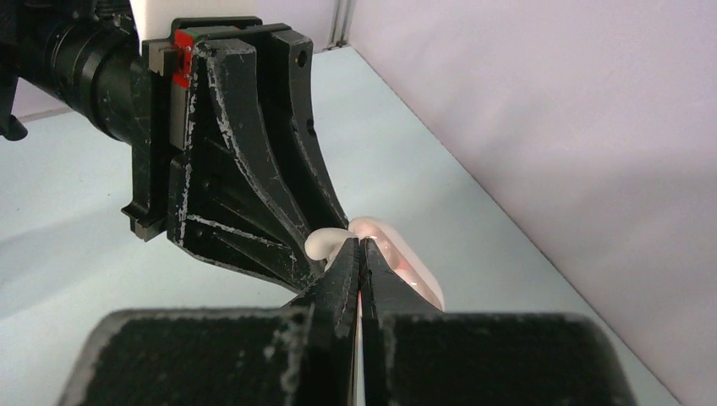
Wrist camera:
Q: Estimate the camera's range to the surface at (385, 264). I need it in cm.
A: 11.3 cm
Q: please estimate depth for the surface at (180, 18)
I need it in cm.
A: 13.1 cm
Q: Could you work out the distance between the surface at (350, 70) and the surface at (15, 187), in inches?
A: 22.5 in
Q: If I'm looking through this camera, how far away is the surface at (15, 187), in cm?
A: 46.8 cm
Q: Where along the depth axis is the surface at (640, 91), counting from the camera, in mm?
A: 421 mm
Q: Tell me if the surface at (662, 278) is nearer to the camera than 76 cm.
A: yes
